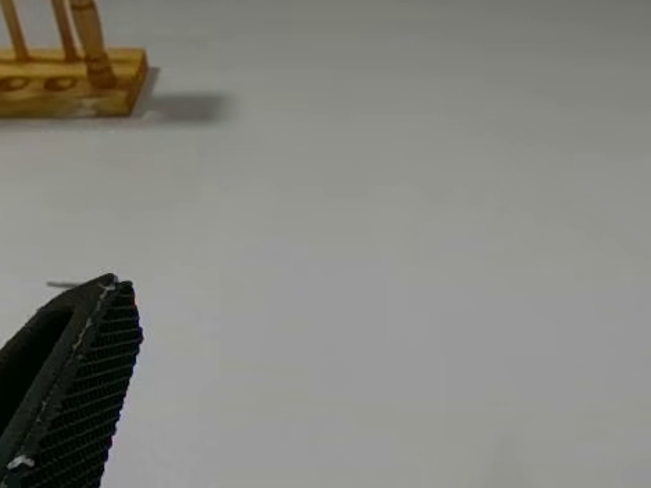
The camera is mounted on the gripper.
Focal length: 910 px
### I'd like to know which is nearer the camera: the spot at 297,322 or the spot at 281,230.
It looks like the spot at 297,322 is nearer.

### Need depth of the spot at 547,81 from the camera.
63.9 cm or so.

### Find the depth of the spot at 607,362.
It's roughly 40.3 cm from the lens.

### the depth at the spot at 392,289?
Looks like 44.5 cm.

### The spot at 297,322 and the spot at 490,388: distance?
Around 9.5 cm, point to point.

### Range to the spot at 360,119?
59.3 cm, roughly.

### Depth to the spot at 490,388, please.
Close to 38.5 cm.

